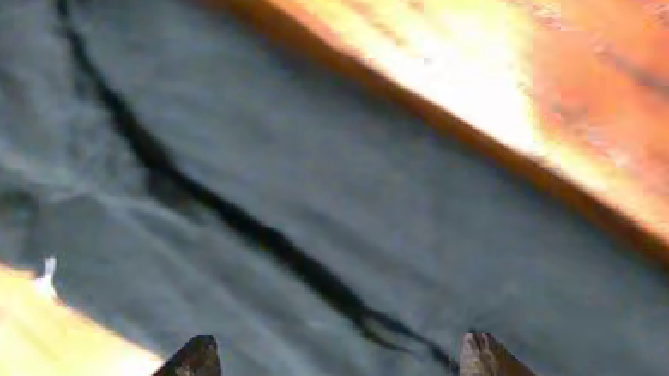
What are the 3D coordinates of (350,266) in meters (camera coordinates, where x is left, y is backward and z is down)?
(-0.005, -0.170, 0.024)

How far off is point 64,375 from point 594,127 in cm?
27.0

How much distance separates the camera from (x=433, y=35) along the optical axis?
140 millimetres

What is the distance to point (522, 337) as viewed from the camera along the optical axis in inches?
5.81

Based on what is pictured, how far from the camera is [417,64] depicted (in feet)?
0.473

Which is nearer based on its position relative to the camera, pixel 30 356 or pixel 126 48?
pixel 126 48

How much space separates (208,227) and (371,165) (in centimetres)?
6.4

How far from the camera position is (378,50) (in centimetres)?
14.9

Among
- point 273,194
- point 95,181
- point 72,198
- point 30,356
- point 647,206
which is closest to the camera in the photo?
point 647,206

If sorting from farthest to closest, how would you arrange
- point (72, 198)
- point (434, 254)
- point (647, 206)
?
point (72, 198) → point (434, 254) → point (647, 206)

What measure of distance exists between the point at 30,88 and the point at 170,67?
6.3cm

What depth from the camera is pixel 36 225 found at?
245 mm

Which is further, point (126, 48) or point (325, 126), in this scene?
point (126, 48)

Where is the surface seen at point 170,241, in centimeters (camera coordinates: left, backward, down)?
(5.8, -19.7, 1.9)

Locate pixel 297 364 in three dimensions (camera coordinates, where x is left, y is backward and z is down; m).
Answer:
(0.012, -0.186, 0.058)

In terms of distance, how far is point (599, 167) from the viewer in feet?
0.419

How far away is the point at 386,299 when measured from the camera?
166 millimetres

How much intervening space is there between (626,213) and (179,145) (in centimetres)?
13.5

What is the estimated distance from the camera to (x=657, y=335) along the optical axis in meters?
0.130

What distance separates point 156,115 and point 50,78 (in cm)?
4.6

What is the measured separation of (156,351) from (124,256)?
0.040m

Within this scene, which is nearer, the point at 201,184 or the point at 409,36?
the point at 409,36

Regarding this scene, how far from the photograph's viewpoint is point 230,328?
200 millimetres
